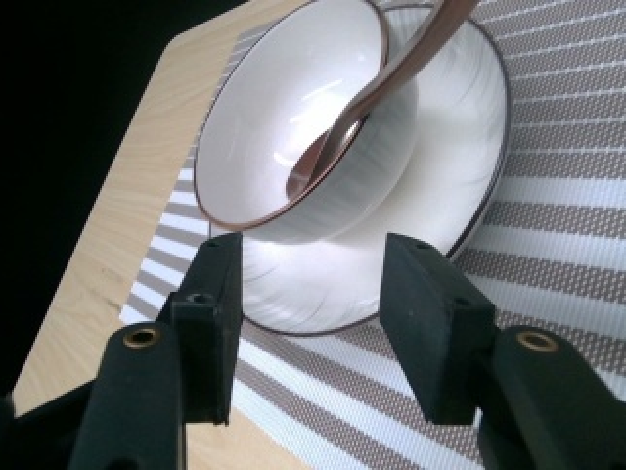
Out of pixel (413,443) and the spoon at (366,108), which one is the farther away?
pixel (413,443)
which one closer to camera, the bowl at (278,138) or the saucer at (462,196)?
saucer
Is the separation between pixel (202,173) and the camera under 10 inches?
yes
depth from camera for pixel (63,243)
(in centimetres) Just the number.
95.7
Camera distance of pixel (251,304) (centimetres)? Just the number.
22.6
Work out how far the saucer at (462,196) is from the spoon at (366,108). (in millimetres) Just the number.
66
